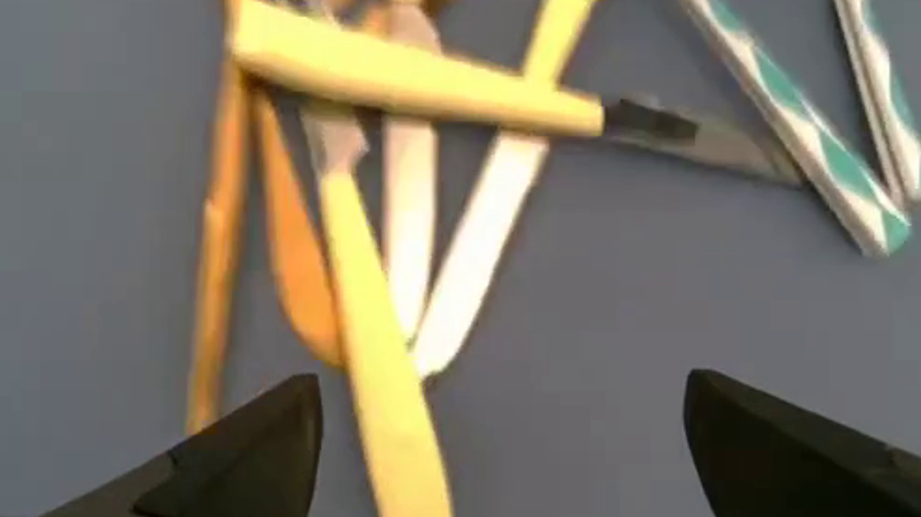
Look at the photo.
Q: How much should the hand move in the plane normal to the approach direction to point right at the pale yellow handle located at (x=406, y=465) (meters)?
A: 0.020 meters left, then 0.041 meters down
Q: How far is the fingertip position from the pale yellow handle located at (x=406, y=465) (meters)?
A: approx. 0.060 meters
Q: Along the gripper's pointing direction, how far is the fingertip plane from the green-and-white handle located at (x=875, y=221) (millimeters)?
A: approx. 105 millimeters
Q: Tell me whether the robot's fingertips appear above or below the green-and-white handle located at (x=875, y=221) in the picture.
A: below
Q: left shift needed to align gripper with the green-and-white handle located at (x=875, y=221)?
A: no
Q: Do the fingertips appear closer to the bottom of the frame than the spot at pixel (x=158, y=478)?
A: no
